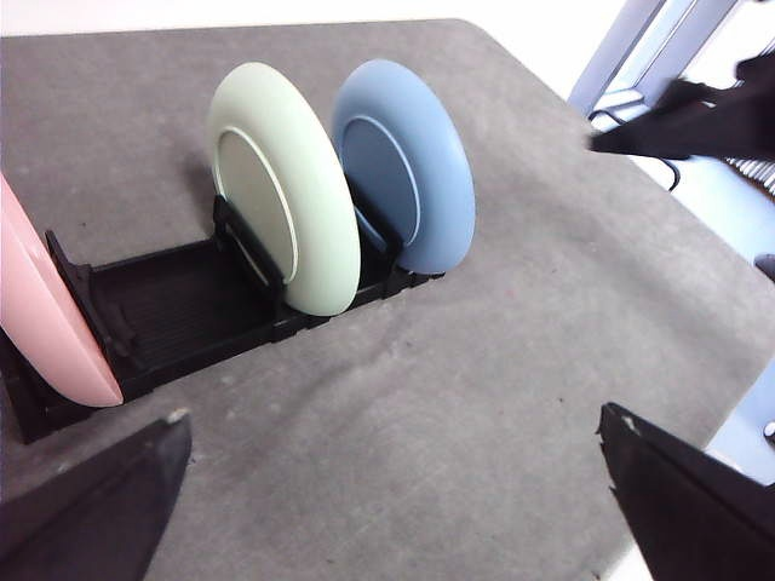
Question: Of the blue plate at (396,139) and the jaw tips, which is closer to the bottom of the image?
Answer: The jaw tips are closer to the bottom edge than the blue plate at (396,139).

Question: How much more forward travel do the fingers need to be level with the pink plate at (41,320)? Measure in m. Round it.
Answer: 0.14 meters ahead.

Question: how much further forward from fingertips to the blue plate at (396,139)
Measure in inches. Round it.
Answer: Something like 13 inches.

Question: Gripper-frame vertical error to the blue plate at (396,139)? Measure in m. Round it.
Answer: The gripper should go 0.03 meters up.

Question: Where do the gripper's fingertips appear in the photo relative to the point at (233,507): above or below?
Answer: In the photo, the gripper's fingertips are above the point at (233,507).

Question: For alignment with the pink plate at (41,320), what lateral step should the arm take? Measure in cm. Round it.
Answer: It comes to 17 centimeters left.

